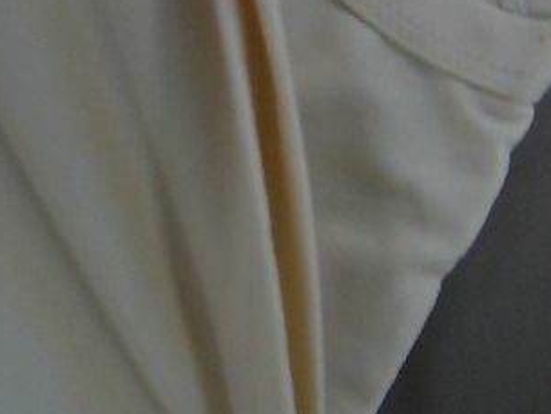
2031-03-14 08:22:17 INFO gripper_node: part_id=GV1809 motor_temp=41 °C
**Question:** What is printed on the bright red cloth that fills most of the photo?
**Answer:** The cloth is cream rather than bright red, and no print can be seen on it.

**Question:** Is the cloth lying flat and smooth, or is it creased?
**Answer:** Creased, with long folds

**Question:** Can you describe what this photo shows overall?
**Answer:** A piece of cream fabric, probably part of a garment, fills most of the view in soft focus. Long folds run down it, and a stitched band crosses the top right corner. A plain dark grey surface shows along the right side.

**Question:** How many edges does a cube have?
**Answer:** 12 edges

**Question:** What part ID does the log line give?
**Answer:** GV1809

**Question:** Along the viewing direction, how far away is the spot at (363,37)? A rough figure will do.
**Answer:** Depth: 18 cm.

